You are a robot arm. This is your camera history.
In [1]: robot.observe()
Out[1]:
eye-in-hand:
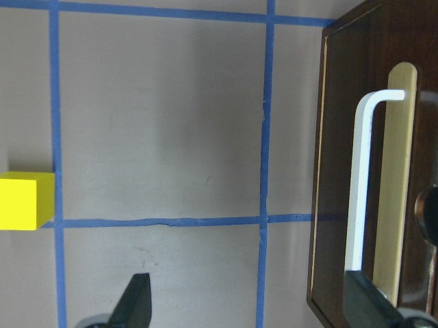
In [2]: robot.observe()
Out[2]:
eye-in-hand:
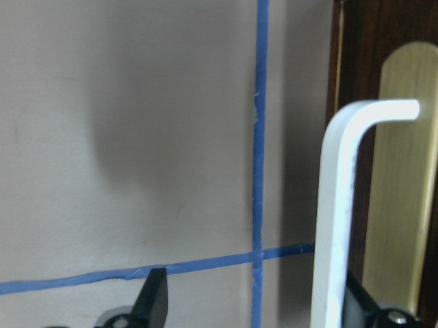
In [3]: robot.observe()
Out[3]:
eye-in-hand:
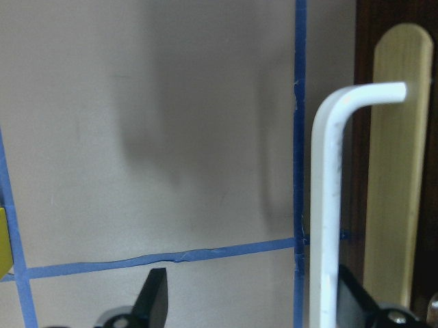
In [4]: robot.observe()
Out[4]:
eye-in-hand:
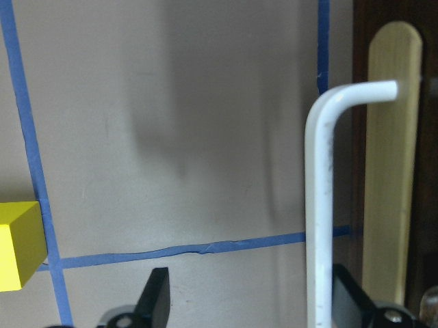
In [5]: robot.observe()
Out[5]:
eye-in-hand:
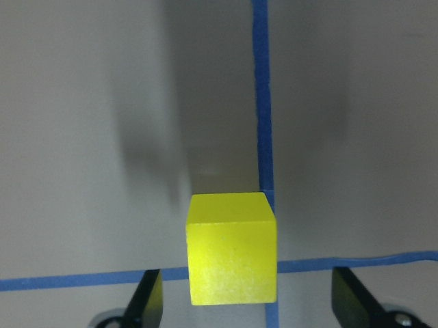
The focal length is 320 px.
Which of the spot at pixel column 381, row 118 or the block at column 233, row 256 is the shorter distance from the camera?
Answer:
the block at column 233, row 256
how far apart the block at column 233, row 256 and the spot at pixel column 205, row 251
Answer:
1.6 centimetres
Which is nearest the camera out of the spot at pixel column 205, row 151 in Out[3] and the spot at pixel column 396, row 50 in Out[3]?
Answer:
the spot at pixel column 396, row 50 in Out[3]
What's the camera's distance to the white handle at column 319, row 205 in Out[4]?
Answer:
15.6 centimetres
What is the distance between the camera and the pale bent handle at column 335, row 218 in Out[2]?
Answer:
14.4 centimetres
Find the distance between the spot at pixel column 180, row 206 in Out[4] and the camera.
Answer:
28.0 centimetres
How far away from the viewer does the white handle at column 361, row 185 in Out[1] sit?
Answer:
24.3 centimetres
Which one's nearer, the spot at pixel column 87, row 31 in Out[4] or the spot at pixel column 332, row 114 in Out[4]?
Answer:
the spot at pixel column 332, row 114 in Out[4]
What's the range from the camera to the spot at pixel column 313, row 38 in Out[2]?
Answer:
26.9 centimetres
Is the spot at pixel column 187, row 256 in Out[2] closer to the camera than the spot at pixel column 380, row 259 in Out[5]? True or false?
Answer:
false
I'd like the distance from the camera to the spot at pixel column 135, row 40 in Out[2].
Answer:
23.2 centimetres
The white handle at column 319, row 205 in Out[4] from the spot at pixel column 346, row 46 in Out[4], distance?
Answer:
17.4 centimetres
